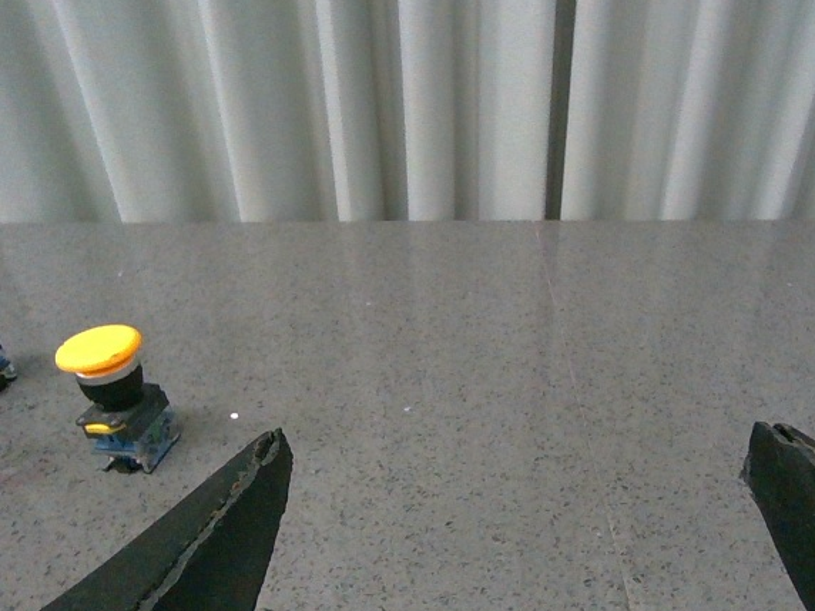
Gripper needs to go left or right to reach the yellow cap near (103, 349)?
left
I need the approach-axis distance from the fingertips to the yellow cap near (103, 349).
0.165 m
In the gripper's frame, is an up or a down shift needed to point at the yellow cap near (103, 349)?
down
